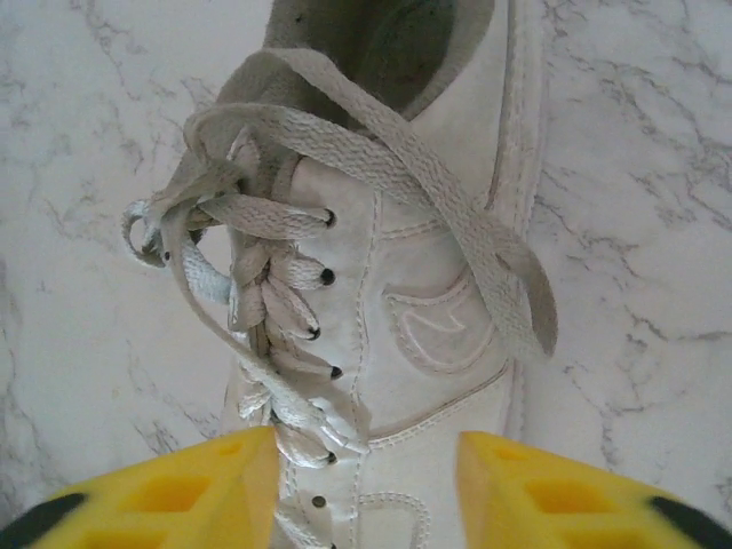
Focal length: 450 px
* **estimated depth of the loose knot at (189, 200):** 92mm
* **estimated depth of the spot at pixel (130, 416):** 234mm
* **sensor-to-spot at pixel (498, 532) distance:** 68mm
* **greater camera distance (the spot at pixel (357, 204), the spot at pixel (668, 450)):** the spot at pixel (668, 450)
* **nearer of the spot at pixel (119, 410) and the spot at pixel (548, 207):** the spot at pixel (548, 207)
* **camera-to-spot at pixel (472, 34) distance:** 102mm
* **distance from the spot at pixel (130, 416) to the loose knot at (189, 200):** 189mm
